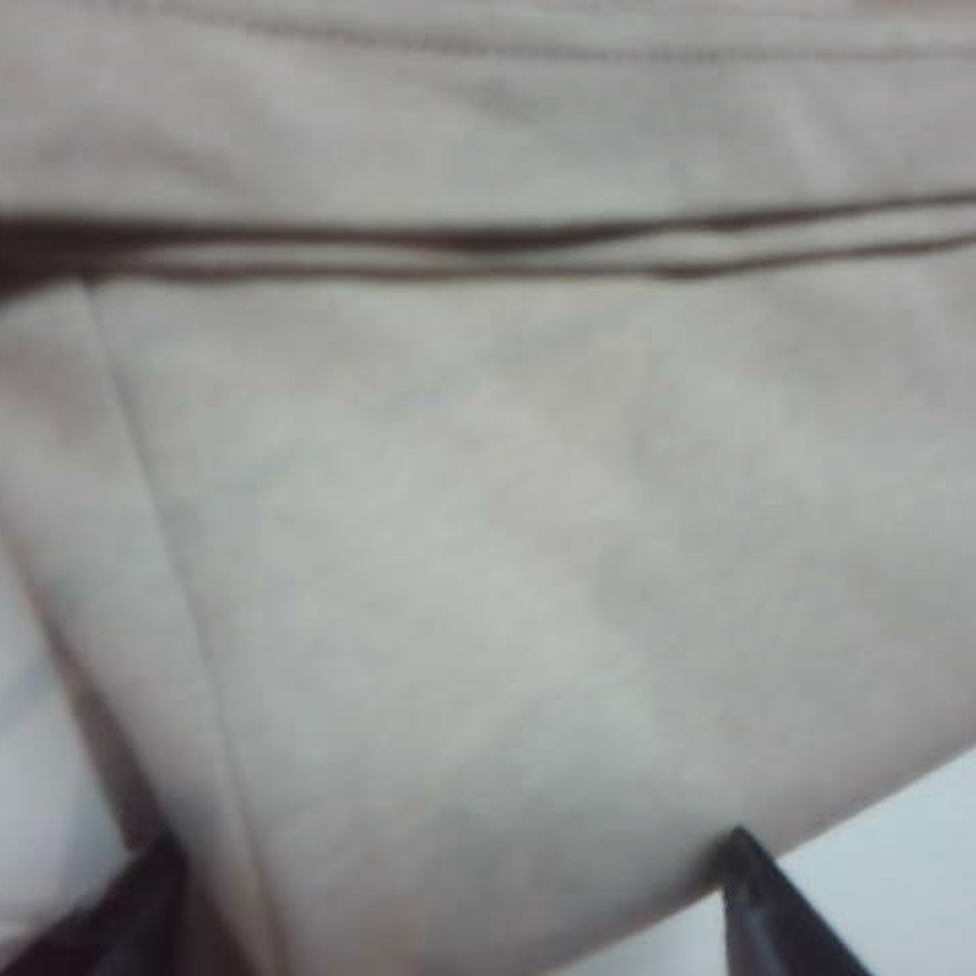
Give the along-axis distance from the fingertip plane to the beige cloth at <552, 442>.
4.0 cm

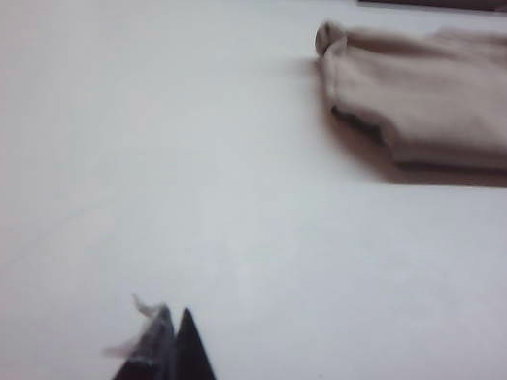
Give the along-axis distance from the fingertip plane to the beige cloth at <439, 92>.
27.1 cm

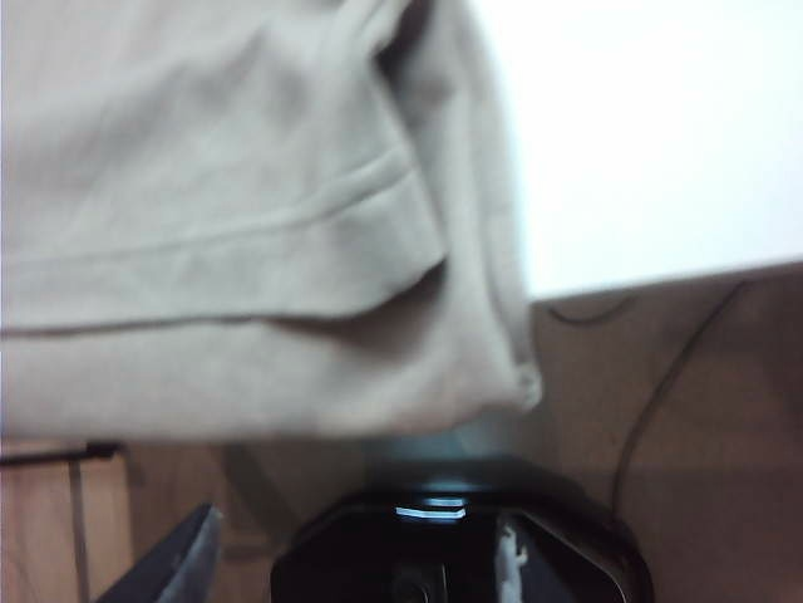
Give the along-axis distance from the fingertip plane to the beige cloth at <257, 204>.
6.8 cm

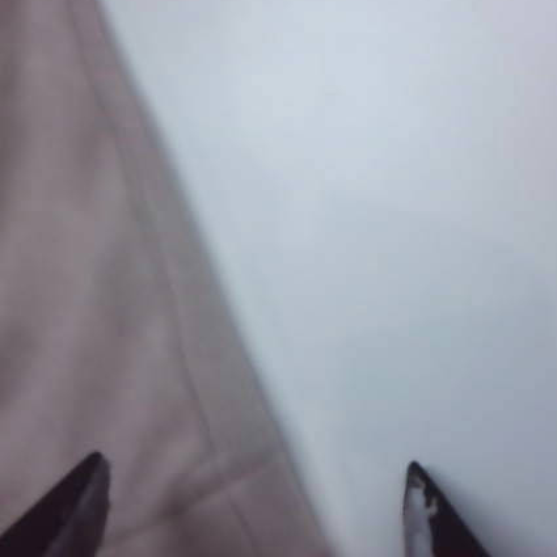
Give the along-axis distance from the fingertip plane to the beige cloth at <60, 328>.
5.1 cm

